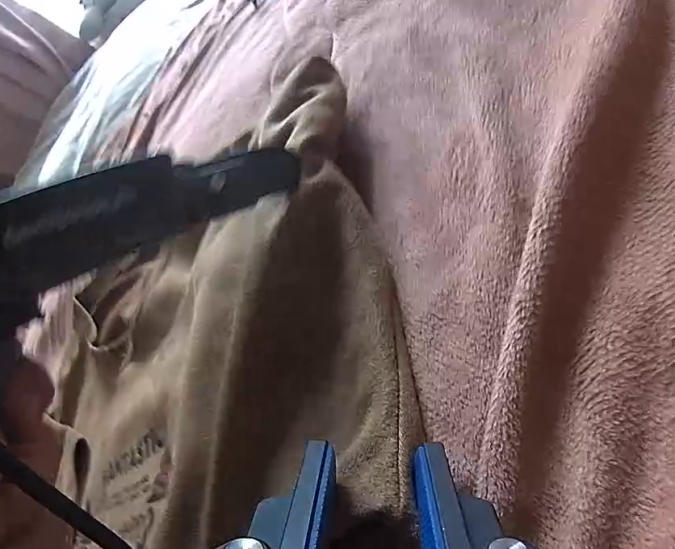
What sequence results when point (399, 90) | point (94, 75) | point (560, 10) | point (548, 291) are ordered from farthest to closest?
point (94, 75) → point (399, 90) → point (560, 10) → point (548, 291)

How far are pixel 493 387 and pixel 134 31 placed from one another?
111.9 centimetres

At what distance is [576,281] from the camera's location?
0.385 ft

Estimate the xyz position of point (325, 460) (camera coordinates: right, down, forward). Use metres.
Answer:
(-0.003, 0.040, 0.109)

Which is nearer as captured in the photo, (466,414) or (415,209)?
(466,414)

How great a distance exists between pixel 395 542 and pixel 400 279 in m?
0.083

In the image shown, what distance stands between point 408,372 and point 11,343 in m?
0.126

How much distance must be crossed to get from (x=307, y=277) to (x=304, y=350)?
2.7 cm

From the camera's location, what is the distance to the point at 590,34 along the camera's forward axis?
145 mm

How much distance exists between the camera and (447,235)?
6.33 inches

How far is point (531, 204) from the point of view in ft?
0.461

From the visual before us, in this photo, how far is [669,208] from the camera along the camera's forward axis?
0.108 meters

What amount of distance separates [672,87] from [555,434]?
10.1cm

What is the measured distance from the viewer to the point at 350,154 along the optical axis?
0.720 feet

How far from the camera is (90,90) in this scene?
983 millimetres

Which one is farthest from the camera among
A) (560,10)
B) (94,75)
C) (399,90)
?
(94,75)

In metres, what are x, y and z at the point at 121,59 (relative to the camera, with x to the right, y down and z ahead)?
(-0.432, -0.436, 0.909)

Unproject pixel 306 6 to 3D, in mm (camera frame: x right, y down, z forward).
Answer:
(-26, -195, 342)

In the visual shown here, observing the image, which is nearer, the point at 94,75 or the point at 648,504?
the point at 648,504

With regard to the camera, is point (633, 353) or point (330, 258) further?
point (330, 258)

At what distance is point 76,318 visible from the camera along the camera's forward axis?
0.484 metres

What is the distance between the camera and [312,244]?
0.190 meters
